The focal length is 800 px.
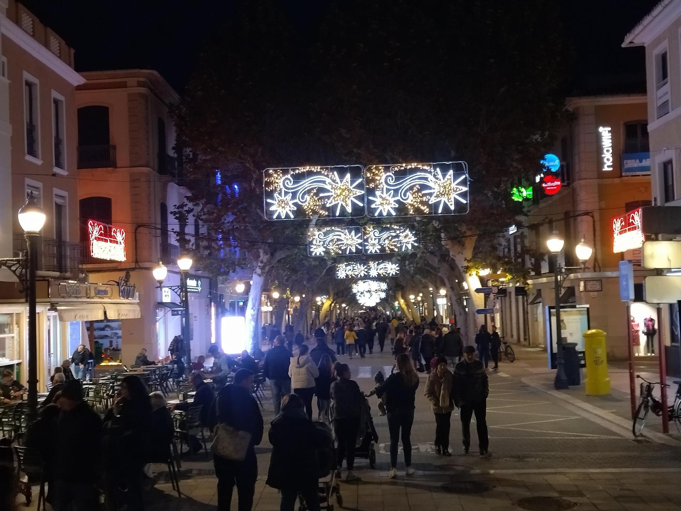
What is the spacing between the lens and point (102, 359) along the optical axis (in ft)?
105

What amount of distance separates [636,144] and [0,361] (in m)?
24.7

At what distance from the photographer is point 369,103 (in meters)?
27.1

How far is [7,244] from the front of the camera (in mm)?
19984

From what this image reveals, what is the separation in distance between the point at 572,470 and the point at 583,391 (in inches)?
396

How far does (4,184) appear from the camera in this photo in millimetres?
20547

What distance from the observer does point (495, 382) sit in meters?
24.2

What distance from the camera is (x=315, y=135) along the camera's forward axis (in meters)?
30.7

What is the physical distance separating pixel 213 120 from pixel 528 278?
59.5 ft

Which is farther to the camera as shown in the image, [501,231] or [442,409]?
[501,231]

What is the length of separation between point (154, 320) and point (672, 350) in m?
20.6

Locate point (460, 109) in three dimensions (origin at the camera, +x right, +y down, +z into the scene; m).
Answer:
(4.04, -4.90, 26.94)

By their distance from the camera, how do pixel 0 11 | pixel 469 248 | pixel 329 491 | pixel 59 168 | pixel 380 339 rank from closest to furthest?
pixel 329 491
pixel 0 11
pixel 59 168
pixel 469 248
pixel 380 339

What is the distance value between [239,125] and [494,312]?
12102 mm

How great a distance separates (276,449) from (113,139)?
27.2m

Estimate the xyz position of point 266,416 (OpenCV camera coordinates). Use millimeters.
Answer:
(-1648, 3581, 17797)

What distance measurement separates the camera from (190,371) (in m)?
20.1

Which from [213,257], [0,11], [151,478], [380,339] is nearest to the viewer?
[151,478]

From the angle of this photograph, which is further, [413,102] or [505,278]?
[505,278]

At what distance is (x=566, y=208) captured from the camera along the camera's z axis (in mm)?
34406

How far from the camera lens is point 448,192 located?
50.4ft

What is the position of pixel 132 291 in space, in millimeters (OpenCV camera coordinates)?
(-7272, 1257, 27969)

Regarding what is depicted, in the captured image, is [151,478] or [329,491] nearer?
[329,491]
